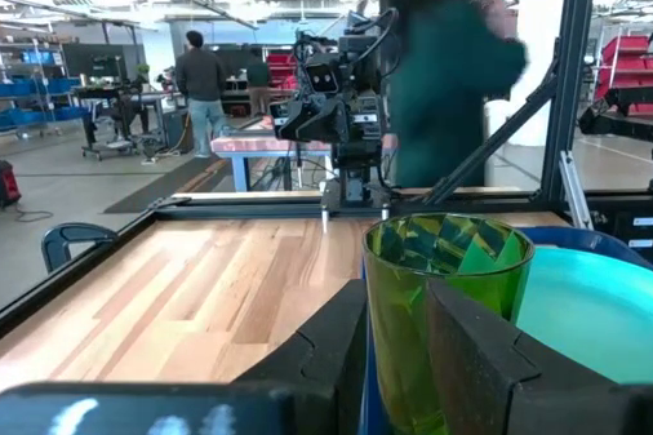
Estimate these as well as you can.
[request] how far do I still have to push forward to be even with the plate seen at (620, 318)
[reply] Around 10.7 in to go.
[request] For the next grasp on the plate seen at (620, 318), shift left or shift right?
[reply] Right for the plate seen at (620, 318).
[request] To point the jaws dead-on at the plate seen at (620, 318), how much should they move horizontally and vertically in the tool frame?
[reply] Go 9.9 in to the right and 7.0 in down.
